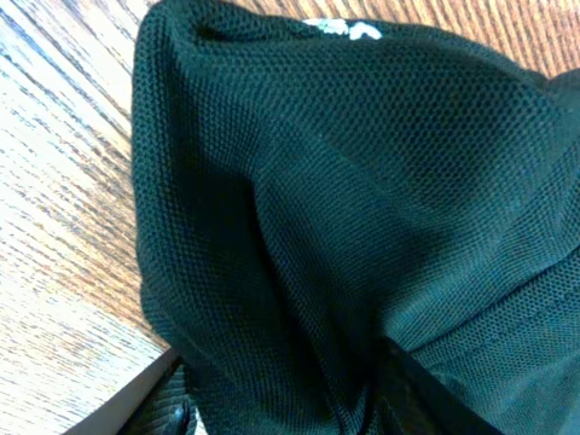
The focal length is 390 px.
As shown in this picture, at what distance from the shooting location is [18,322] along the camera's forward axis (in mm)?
81

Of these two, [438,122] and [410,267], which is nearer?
[438,122]

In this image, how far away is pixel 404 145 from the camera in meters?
0.07

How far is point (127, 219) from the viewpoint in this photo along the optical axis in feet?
0.26

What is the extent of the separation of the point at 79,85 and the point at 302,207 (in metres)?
0.05

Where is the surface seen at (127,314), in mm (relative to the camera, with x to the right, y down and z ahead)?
(-36, 22, 87)

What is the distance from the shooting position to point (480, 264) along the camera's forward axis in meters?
0.09

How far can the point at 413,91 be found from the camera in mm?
64

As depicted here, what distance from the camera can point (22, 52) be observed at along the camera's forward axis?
0.06 metres

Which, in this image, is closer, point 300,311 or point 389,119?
point 389,119

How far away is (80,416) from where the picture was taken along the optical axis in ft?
0.31

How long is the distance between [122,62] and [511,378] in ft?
0.42

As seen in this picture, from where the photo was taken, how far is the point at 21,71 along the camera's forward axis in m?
0.06

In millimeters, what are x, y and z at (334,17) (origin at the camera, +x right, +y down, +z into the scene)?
(8, -37, 73)

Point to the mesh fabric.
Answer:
[386, 181]

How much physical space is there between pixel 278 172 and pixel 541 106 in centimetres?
4.6

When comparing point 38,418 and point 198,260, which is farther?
point 38,418

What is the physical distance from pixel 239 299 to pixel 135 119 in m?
0.04
